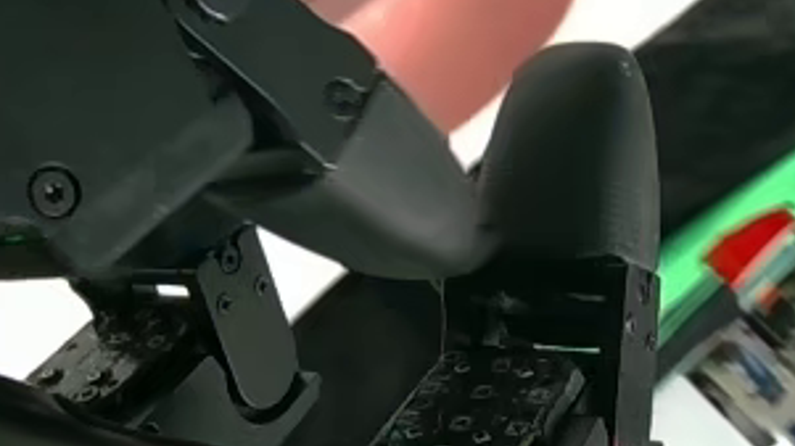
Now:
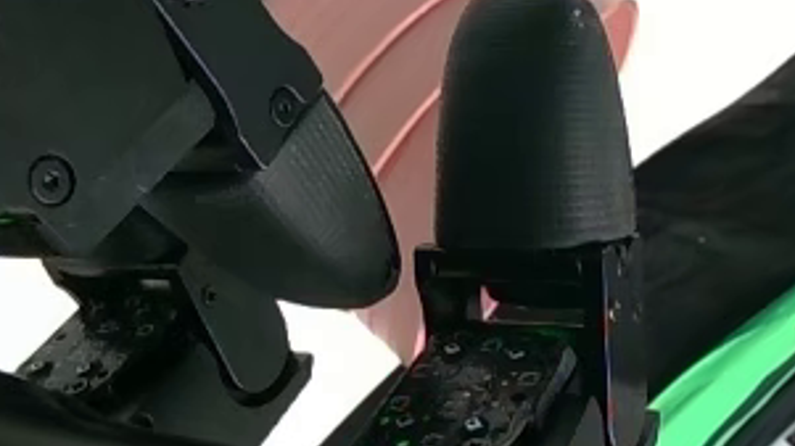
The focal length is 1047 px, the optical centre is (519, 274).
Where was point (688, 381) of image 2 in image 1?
hidden
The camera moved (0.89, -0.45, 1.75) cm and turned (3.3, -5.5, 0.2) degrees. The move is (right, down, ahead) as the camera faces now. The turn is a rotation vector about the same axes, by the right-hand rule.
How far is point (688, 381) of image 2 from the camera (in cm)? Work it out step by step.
In image 1: hidden, so can't triangulate
Depth by eye ≈ 88.6 cm
